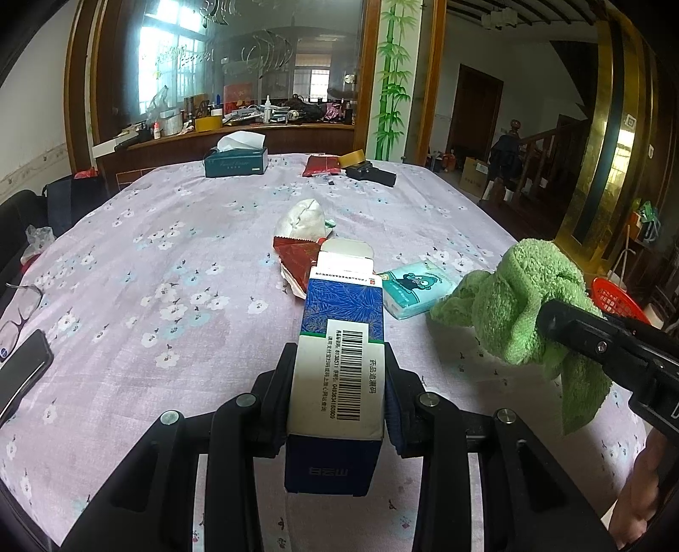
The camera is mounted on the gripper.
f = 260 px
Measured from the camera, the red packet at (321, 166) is 572 mm away.
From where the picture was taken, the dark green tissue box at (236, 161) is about 517 mm away.
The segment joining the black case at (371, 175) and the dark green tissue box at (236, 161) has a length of 311 mm.
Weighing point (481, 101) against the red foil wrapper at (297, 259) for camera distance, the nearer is the red foil wrapper at (297, 259).
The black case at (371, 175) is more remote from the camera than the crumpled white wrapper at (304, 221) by 282 mm.
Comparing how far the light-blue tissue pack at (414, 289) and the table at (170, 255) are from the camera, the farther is the table.
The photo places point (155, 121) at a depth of 723 mm.
